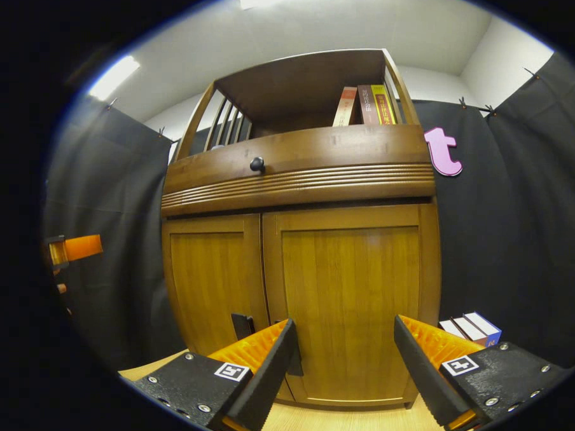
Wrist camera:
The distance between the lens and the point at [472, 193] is 22.7 inches.
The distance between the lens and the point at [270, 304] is 12.5 inches.
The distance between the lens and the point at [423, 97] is 30.5 inches.
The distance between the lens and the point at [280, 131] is 32.4 inches.
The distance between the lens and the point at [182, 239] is 15.8 inches.
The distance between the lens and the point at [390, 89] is 17.9 inches.
